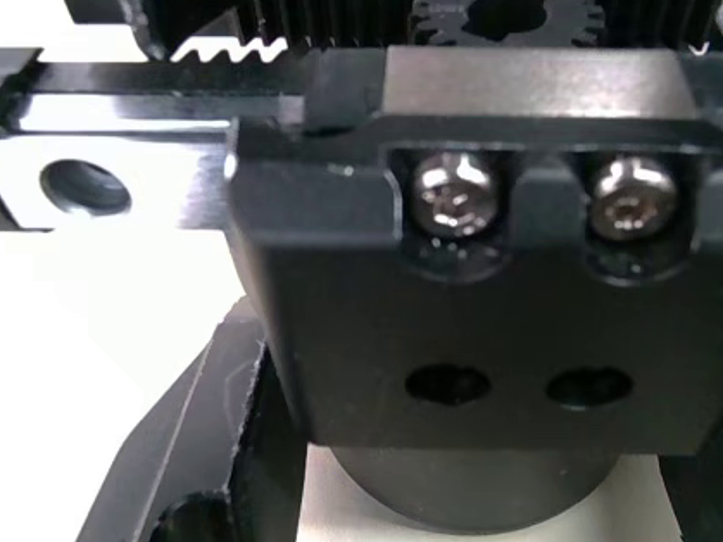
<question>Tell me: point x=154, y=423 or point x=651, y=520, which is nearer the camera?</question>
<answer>Looks like point x=154, y=423.</answer>
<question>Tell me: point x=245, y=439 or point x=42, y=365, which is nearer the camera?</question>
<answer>Looks like point x=245, y=439.</answer>
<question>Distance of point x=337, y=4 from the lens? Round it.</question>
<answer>It's roughly 3 inches from the lens.</answer>
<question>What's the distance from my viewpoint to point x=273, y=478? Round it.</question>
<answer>The camera is 3 inches from point x=273, y=478.</answer>
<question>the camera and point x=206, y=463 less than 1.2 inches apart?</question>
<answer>no</answer>
